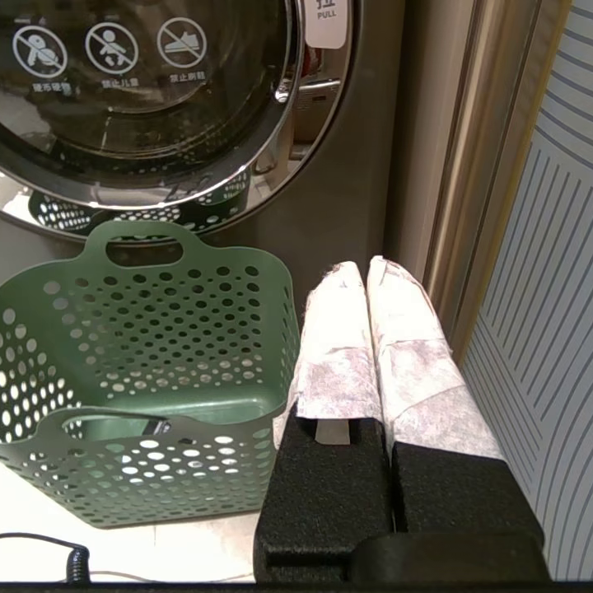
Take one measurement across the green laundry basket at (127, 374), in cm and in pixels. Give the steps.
True size ≈ 40.3 cm
Endpoints: (84, 520), (173, 224)
Size in the image = √((173 − 84)² + (520 − 224)²) = 309 px
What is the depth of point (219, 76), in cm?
61.4
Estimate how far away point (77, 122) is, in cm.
61.2
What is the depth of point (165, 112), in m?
0.628
